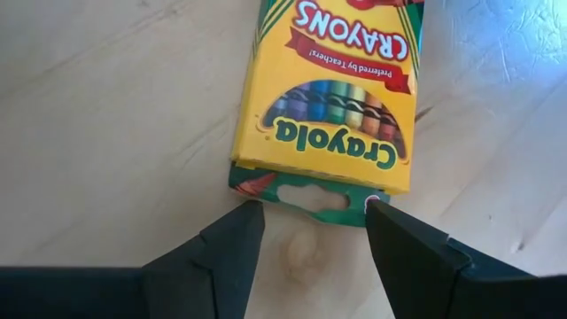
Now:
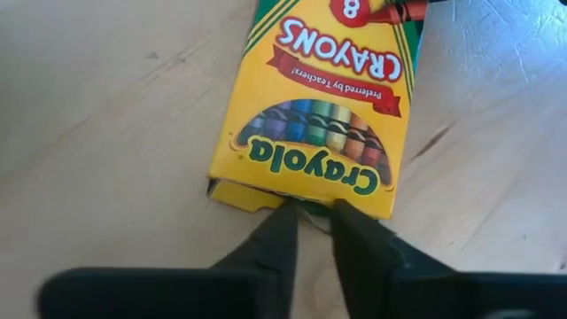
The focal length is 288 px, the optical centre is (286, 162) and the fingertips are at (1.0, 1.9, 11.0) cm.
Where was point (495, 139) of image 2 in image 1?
[475, 123]
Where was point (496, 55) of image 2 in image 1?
[481, 44]
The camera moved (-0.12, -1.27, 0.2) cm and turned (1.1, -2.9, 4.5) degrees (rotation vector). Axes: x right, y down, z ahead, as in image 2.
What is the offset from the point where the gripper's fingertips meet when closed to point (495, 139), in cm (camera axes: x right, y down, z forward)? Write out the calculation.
In image 1: (475, 123)
Lens distortion: small
Without the rotation = (475, 123) rotated by (-1.1, 2.9, -4.5) degrees = (492, 112)
Parallax in y = 112 - 139 = -27 px
Pixels from centre = 112 - 162 = -50 px
Depth = (focal length × move down - pixels from centre × move ahead) / parallax = (288 × (-1.27) - (-50) × 0.2) / (-27) = (-365.76 - (-10)) / (-27) = -355.76 / (-27) = 13.2 cm
Right of the camera = (x - centre x) × depth / focal length = (495 - 286) × 13.2 / 288 = 9.6 cm
Down from the camera = (y - centre y) × depth / focal length = (139 - 162) × 13.2 / 288 = -1.1 cm
From the fingertips = (right, down, depth) - fingertips = (9.6, -1.1, 13.2) - (1.0, 1.9, 11.0) = (8.6, -3.0, 2.2) cm
Is that point where the fingertips would close? no
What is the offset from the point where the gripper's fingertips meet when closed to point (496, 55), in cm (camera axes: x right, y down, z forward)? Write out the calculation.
In image 1: (481, 44)
Lens distortion: small
Without the rotation = (481, 44) rotated by (-1.1, 2.9, -4.5) degrees = (491, 30)
Parallax in y = 30 - 55 = -25 px
Pixels from centre = 30 - 162 = -132 px
Depth = (focal length × move down - pixels from centre × move ahead) / parallax = (288 × (-1.27) - (-132) × 0.2) / (-25) = (-365.76 - (-26.4)) / (-25) = -339.36 / (-25) = 13.6 cm
Right of the camera ≈ 10.1 cm
Down from the camera ≈ -5.1 cm
From the fingertips = (right, down, depth) - fingertips = (10.1, -5.1, 13.6) - (1.0, 1.9, 11.0) = (9.1, -7.0, 2.6) cm
Is that point where the fingertips would close? no
